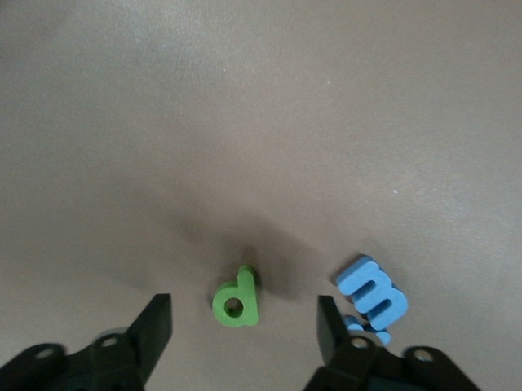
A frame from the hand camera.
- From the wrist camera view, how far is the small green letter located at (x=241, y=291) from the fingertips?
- Around 1.4 cm, I'd say.
